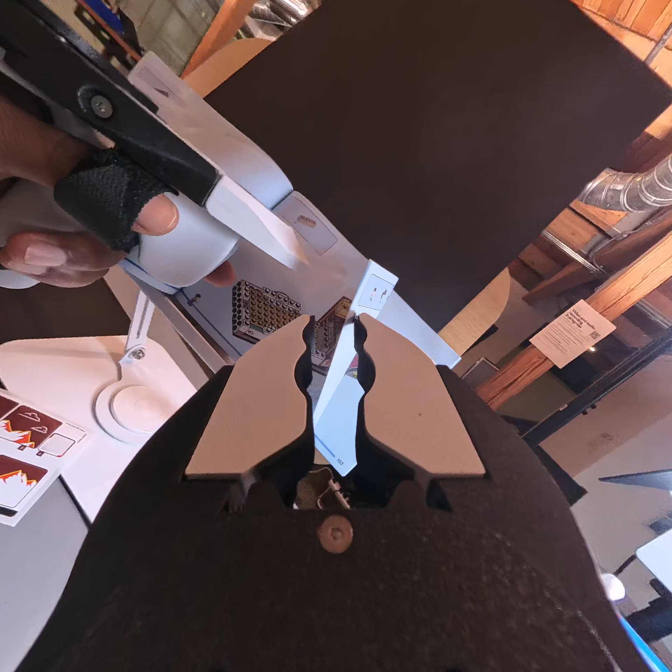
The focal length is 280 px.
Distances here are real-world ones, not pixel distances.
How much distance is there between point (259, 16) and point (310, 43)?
553.1 cm

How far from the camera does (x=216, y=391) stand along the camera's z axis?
0.278 feet

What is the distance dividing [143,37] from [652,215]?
6.92 meters

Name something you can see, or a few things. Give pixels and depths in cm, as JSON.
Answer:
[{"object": "white table", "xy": [54, 364], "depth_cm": 27.9}]

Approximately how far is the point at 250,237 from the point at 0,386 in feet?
0.94

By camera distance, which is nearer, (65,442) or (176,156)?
(176,156)

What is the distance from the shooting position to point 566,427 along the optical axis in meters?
3.99

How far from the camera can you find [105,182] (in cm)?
9.9

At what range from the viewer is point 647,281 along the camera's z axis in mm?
1879

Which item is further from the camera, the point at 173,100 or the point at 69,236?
the point at 173,100

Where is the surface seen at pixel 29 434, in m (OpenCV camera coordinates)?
(-0.245, 0.079, 0.226)

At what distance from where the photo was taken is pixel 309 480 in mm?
1556

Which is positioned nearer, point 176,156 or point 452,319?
point 176,156

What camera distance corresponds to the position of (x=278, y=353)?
0.10m

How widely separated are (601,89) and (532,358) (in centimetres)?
226.6

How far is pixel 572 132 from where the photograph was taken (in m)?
0.24

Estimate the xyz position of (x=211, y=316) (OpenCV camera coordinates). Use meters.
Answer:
(-0.094, -0.014, 0.212)

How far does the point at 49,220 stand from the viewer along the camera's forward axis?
0.413 feet
